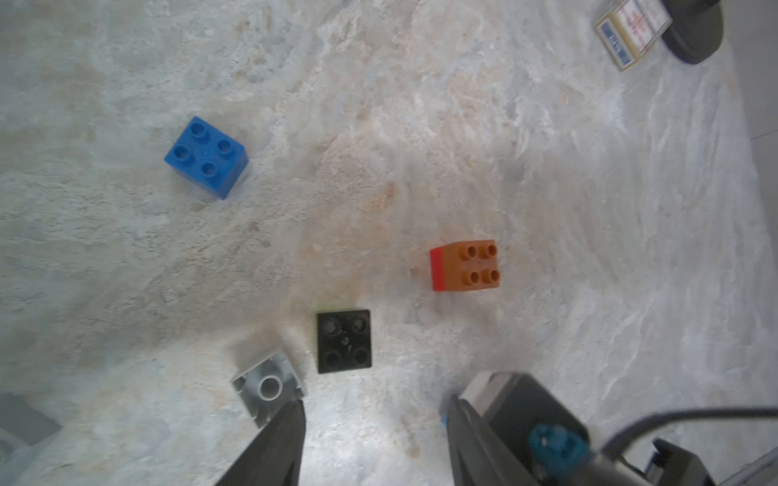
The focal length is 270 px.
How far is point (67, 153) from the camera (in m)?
0.151
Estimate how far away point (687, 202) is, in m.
0.320
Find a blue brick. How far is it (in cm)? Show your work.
Pixel: (206, 156)
Endpoints: (193, 180), (223, 133)
Size in pixels = sqrt((223 - 193)**2 + (180 - 133)**2) = 56 px
Physical size ~ 3.1 cm
Depth = focal length * physical size / size in pixels = 270 * 3.1 / 56 = 14.9 cm
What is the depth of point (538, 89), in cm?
26.5
